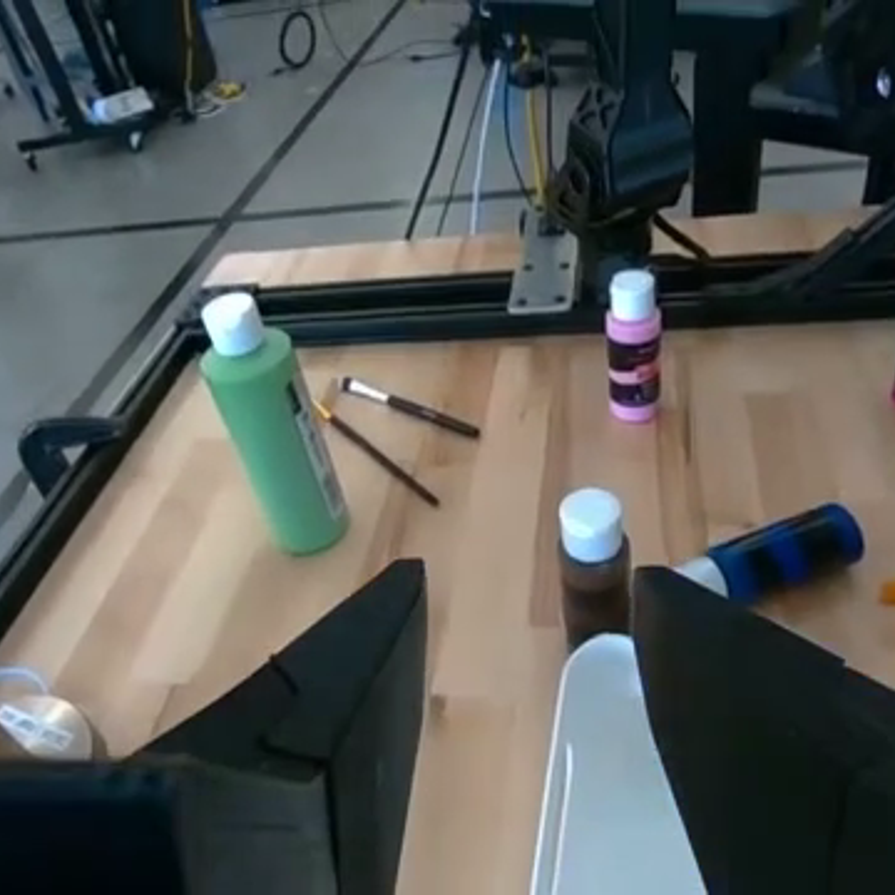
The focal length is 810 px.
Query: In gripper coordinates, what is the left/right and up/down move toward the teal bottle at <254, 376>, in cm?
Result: It's 11.4 centimeters left and 4.7 centimeters down.
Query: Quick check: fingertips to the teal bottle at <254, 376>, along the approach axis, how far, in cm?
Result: That'd be 30.3 centimeters.
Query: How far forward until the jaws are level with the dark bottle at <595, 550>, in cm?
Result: Roughly 22.1 centimeters.
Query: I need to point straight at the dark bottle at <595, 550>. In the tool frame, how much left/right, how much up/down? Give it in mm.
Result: You'd move 49 millimeters right and 104 millimeters down.
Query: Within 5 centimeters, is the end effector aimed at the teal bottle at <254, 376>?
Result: No.
